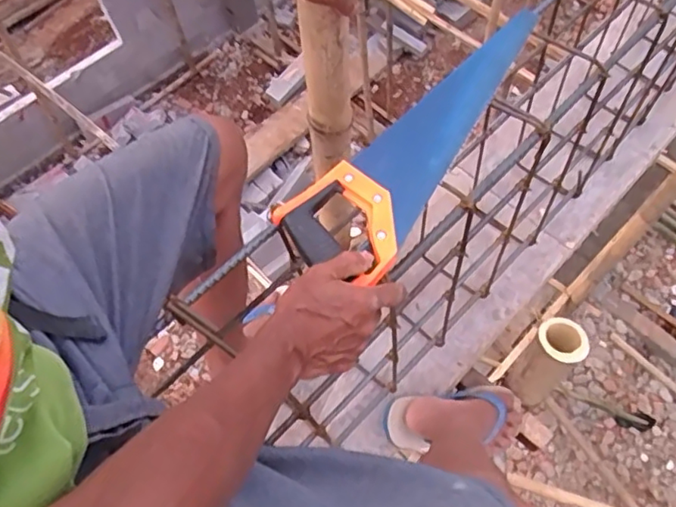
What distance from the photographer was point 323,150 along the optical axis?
922mm

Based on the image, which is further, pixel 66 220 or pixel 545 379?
pixel 545 379

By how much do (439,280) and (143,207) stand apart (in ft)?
2.095

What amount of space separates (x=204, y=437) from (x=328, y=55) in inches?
20.00

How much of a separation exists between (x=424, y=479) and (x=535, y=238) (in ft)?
2.367

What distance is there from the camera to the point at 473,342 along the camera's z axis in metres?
1.074

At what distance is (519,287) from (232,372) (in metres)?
0.775

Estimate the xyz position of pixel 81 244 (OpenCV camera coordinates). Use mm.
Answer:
(-228, -10, 549)

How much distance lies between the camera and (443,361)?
105.0cm

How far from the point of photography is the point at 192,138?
2.223 feet

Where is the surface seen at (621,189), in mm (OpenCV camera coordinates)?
(587, -134, 1199)

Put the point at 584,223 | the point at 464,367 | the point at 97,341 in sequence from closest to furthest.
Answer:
the point at 97,341, the point at 464,367, the point at 584,223

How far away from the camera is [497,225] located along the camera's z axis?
115.1 cm

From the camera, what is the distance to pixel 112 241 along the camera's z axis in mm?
571

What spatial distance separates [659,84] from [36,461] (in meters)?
1.401

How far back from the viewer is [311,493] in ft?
1.609

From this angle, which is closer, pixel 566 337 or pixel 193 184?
pixel 193 184

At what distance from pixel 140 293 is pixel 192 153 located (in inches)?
6.76

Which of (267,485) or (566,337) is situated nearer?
(267,485)

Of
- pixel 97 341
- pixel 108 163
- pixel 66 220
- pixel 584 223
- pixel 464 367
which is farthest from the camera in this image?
pixel 584 223

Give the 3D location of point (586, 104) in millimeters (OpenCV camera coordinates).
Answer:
(556, -335, 1289)

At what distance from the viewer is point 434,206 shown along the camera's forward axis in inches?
46.89

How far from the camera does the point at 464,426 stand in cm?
92.3
